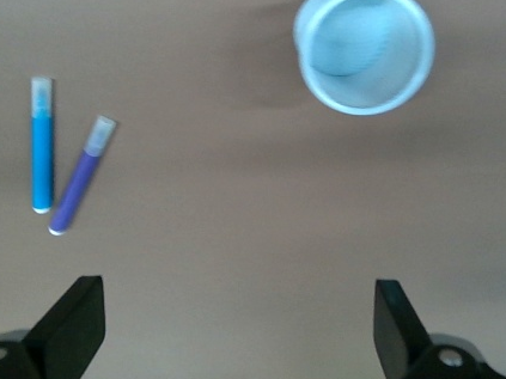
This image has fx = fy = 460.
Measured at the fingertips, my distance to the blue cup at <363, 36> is 29.4 cm.
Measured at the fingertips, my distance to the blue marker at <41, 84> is 32.6 cm.
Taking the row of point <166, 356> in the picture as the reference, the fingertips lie above it.
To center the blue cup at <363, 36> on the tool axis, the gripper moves 9.1 cm right and 10.6 cm up.
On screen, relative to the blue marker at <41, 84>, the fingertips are lower.
